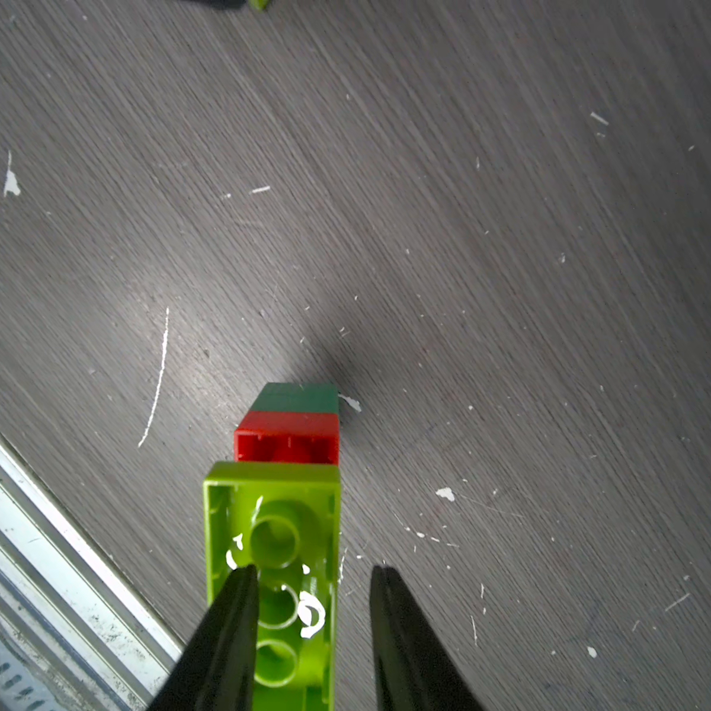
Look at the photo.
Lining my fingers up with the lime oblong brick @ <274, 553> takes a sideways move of 1.2 centimetres left.
